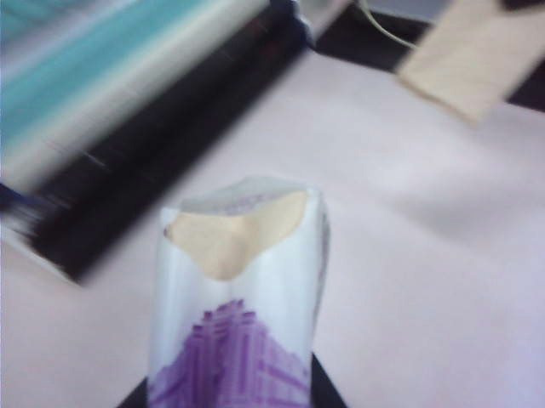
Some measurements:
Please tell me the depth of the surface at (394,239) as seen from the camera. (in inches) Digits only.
9.3
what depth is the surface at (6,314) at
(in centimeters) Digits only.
21.5
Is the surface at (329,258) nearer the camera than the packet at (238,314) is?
No.
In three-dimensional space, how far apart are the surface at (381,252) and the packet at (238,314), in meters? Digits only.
0.166
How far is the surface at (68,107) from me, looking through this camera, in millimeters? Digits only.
222
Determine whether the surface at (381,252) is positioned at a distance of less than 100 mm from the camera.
No.
